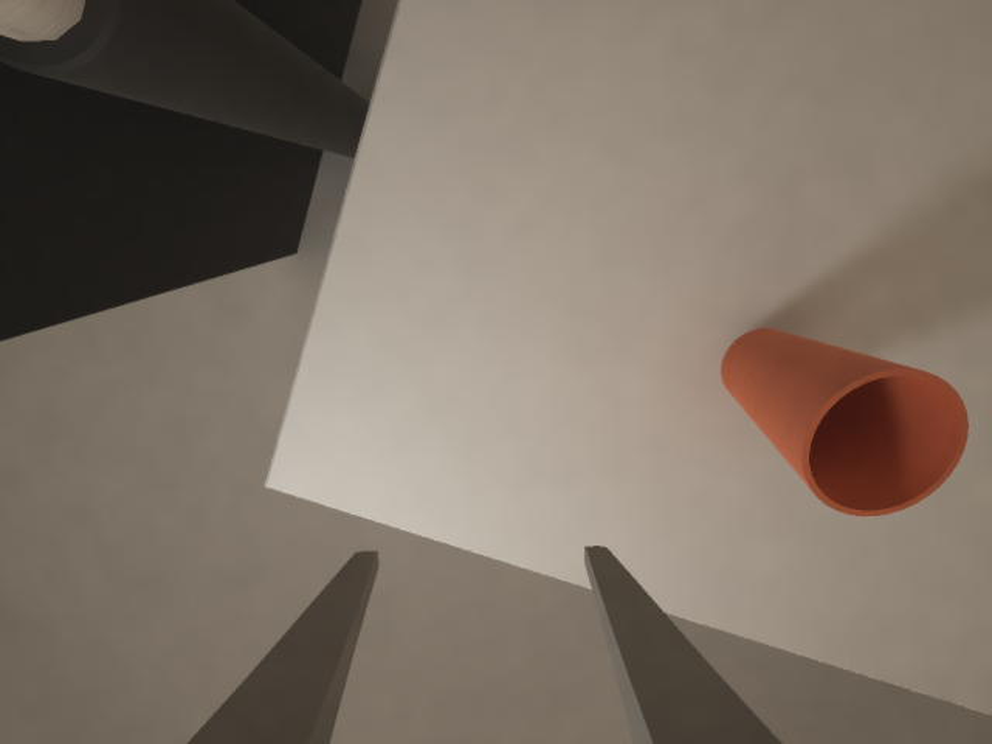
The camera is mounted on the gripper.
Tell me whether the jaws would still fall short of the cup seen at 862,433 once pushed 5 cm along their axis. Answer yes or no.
yes
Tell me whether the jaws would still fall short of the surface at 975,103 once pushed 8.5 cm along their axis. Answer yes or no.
yes
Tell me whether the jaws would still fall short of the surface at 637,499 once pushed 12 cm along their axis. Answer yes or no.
yes
